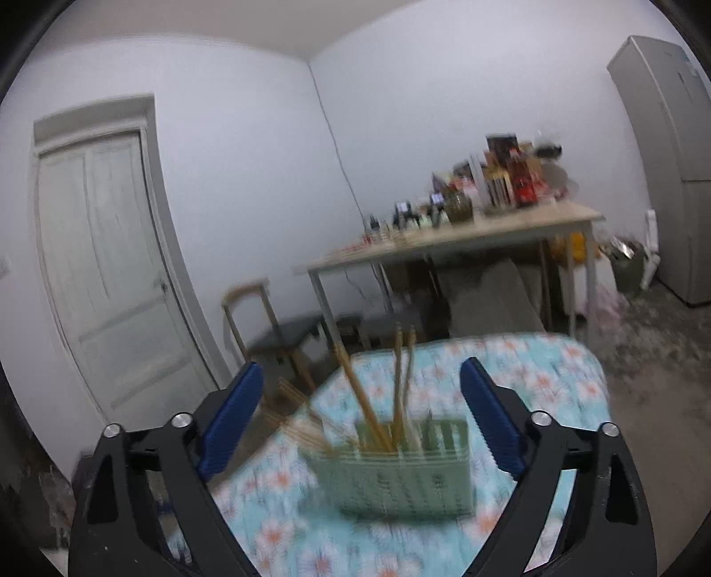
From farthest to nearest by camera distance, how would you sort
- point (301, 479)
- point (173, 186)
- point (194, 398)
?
point (194, 398) > point (173, 186) > point (301, 479)

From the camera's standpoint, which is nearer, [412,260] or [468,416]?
[468,416]

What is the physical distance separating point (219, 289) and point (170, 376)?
63.8 cm

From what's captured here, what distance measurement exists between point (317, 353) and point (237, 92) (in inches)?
81.95

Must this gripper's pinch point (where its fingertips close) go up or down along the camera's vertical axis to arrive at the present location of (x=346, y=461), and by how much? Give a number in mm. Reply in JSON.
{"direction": "down", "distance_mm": 136}

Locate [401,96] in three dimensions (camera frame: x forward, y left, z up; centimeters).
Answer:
(182.7, -31.8, 162.1)

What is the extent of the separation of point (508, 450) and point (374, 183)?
243.2 centimetres

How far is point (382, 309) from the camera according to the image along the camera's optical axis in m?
1.350

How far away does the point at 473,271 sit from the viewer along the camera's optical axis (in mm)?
1472

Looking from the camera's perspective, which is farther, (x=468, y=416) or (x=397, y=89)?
(x=397, y=89)

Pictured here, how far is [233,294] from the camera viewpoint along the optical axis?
4.612ft

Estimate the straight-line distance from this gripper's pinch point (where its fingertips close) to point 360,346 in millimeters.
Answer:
1800

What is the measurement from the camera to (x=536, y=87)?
1.242 metres

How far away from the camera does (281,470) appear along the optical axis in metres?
0.391

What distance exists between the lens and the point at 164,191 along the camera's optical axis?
3.694 feet

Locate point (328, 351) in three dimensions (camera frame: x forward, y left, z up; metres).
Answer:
(2.015, 0.263, -0.453)

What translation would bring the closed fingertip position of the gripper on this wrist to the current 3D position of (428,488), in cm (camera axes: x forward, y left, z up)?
(9.6, -6.7, -16.9)

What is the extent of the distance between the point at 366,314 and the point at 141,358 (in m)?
1.327

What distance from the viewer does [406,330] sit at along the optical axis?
48.96 inches

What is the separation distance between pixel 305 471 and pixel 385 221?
4.451 feet

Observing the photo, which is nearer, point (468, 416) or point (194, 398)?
point (468, 416)

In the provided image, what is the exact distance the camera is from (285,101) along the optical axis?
185.7cm

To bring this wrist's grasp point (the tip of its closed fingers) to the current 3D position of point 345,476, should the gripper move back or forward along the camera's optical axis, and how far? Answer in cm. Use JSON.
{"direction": "forward", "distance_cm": 12.2}

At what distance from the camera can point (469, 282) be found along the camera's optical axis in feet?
4.464

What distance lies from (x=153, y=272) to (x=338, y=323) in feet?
4.329

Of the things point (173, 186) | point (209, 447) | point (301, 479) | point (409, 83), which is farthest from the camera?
point (409, 83)

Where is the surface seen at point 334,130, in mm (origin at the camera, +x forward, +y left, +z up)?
(2277, 278, 1536)
